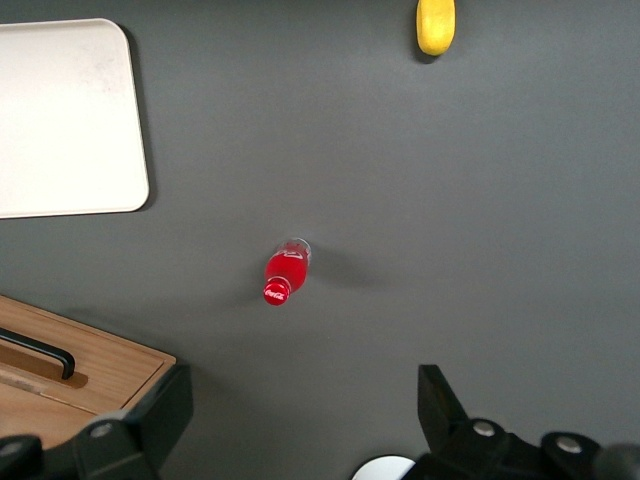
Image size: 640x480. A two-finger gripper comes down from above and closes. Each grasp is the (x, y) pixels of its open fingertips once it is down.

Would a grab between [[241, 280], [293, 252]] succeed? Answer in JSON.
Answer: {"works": false, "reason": "misses"}

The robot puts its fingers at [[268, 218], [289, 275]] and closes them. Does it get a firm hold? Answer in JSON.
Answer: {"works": false, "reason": "finger_hits_object"}

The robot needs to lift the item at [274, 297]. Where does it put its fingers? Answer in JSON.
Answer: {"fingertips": [[265, 260], [303, 302]]}

